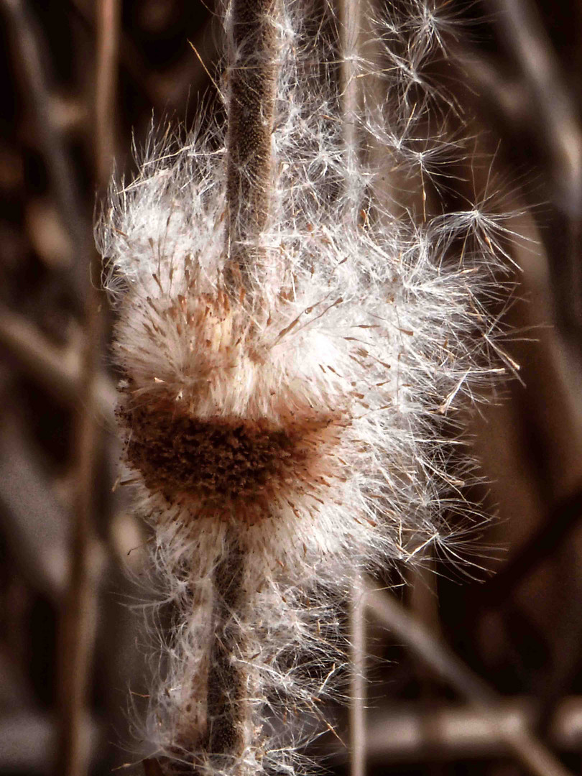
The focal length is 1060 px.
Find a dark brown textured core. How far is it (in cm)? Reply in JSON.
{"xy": [227, 458], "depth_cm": 12.2}
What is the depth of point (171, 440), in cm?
12.4
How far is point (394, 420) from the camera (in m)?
0.145
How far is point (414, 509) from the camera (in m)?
0.151
